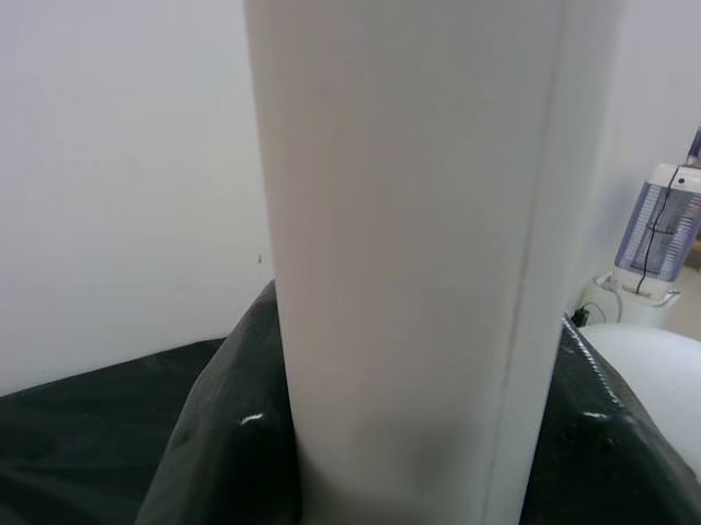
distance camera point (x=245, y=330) 2.6in
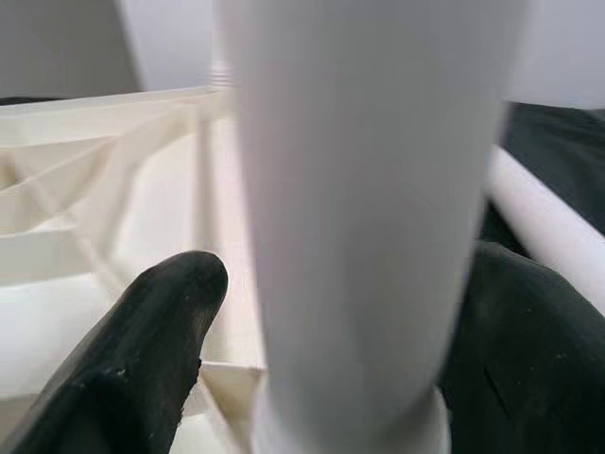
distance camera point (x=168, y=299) 2.7in
